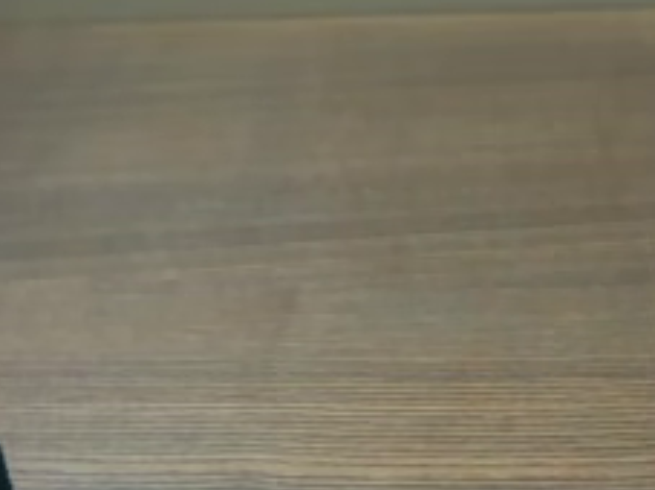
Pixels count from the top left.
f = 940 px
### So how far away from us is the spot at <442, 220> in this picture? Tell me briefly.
About 42.7 cm from the camera.

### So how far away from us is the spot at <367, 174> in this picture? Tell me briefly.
About 46.6 cm from the camera.

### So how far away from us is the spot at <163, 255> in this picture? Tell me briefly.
About 43.3 cm from the camera.

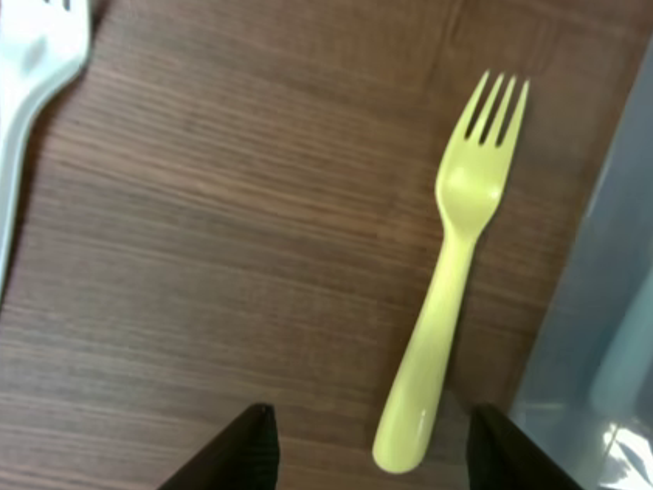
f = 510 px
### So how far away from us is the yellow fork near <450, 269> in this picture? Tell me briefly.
About 19.1 cm from the camera.

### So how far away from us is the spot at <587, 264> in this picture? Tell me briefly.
About 19.4 cm from the camera.

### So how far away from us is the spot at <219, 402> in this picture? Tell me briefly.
About 20.4 cm from the camera.

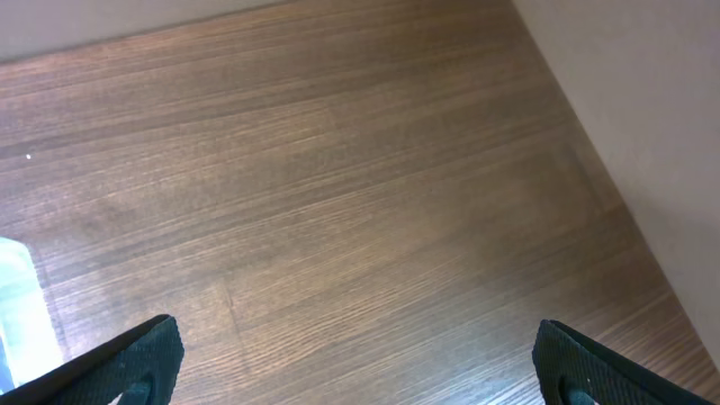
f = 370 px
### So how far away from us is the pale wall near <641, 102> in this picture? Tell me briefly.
About 41.6 cm from the camera.

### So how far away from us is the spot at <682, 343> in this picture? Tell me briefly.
About 43.6 cm from the camera.

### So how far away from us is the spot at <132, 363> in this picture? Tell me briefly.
About 7.5 cm from the camera.

